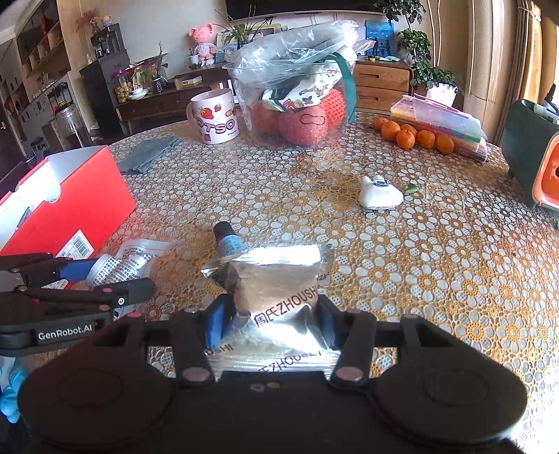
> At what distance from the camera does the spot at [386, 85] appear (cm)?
123.0 centimeters
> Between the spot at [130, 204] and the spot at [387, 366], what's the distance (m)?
0.366 meters
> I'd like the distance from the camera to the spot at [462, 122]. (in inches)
13.8 inches
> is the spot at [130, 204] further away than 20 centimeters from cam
yes
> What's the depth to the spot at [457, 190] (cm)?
29.5 centimeters
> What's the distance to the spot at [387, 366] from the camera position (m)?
0.162 meters
